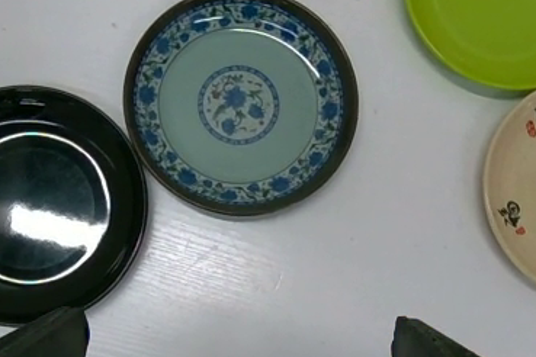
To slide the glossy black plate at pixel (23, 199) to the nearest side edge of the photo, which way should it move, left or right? Left
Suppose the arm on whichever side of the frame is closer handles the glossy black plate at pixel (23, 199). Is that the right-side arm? No
